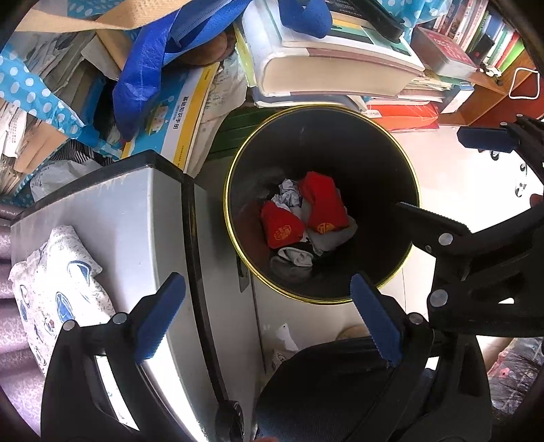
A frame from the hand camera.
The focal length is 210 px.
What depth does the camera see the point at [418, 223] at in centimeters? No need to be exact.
Roughly 9 cm
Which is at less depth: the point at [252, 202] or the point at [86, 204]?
The point at [86, 204]
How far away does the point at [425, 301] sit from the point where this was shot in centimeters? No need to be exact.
Roughly 42 cm
